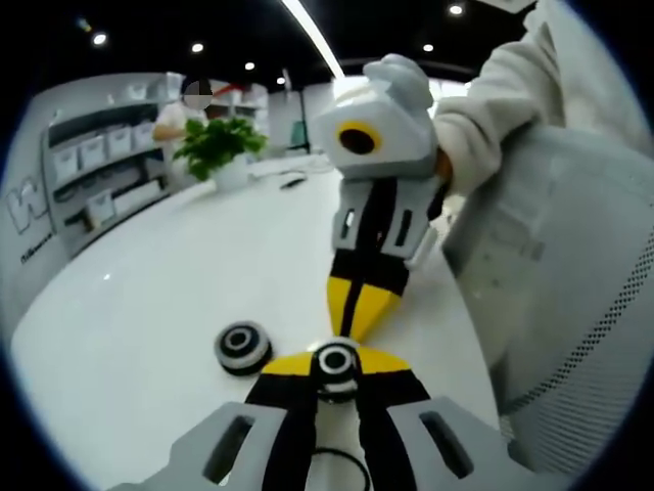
Range to the wheel @ [336, 366]?
4.6 inches.

Range to pixel [449, 392]?
4.0 inches.

Range to pixel [196, 353]?
5.5 inches.

Range to pixel [220, 246]?
12.4 inches.

Range to pixel [271, 177]?
33.6 inches.

Range to pixel [337, 172]?
31.5 inches.

closest to cam between pixel [448, 242] and pixel [299, 298]?
Looks like pixel [299, 298].

